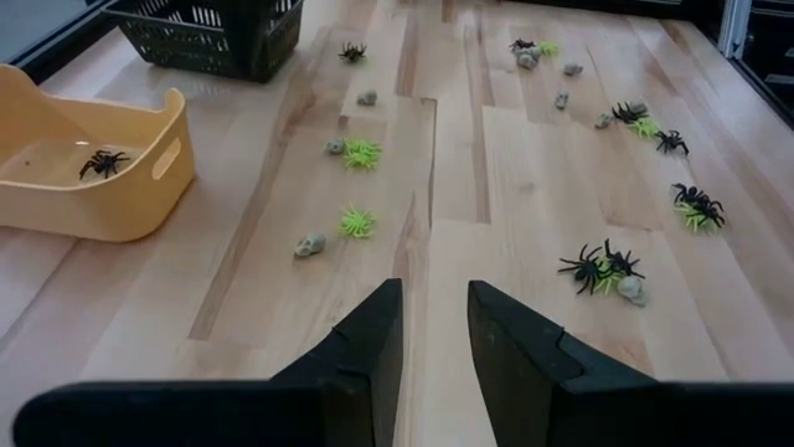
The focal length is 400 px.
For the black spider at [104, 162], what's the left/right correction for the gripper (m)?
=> Left: 0.227 m.
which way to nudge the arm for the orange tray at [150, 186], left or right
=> Left.
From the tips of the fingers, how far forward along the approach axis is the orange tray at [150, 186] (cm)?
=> 13.6 cm.
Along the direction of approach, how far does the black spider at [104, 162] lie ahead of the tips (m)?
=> 0.193 m.
